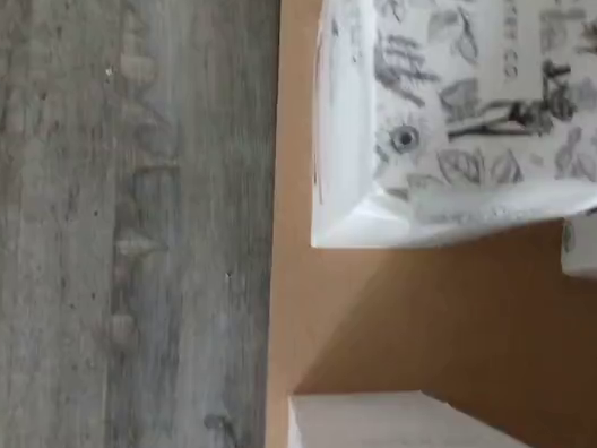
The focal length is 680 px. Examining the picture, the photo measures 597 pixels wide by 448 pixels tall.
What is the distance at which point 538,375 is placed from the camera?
342mm

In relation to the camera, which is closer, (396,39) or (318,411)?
(396,39)

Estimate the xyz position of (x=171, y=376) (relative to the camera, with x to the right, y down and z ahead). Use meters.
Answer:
(-0.075, 0.089, 0.399)

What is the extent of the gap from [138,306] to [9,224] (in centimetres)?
8.9

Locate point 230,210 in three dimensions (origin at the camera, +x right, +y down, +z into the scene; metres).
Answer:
(-0.042, -0.008, 0.413)

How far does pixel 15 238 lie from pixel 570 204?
0.325m

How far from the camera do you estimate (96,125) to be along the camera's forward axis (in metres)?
0.411

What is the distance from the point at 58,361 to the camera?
1.292 ft

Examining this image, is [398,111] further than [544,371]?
No

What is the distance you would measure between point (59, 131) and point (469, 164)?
312mm

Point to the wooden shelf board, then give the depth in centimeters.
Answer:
(422, 316), 34.2 centimeters

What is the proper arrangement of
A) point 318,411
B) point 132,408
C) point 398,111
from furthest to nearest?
point 132,408 > point 318,411 > point 398,111

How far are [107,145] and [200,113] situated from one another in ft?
0.194

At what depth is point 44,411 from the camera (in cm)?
39.0

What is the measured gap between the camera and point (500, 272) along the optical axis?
1.136ft

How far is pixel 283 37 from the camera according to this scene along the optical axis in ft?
1.172

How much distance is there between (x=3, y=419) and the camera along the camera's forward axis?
1.272ft

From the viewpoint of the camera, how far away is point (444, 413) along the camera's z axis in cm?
26.0

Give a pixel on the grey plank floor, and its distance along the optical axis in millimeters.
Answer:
[84,214], 405 millimeters
